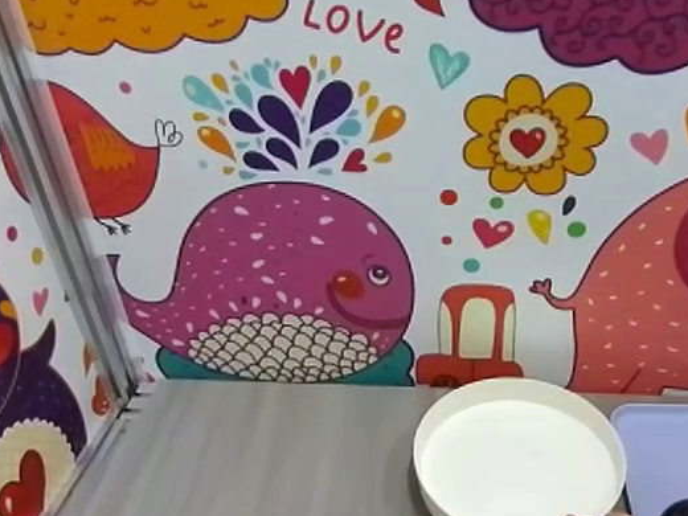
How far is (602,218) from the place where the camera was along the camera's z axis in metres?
0.718

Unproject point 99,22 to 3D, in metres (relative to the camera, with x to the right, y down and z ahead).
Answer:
(-0.241, -0.232, 0.712)

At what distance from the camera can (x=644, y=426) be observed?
2.491 ft

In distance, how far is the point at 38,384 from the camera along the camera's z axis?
824 mm

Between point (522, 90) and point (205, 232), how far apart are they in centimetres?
39.7

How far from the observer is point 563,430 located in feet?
2.381

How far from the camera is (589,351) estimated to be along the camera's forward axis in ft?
2.672

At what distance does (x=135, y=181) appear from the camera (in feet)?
2.650

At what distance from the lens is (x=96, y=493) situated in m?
0.802

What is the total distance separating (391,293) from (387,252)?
0.185 feet

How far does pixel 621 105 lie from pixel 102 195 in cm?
58.0

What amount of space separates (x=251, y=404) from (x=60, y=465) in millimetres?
241

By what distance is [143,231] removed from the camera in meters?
0.845

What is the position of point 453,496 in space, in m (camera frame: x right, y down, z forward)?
(0.110, 0.237, 0.675)

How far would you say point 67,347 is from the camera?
0.879 meters

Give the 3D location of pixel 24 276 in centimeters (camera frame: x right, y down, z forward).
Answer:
(-35.4, 2.1, 80.0)
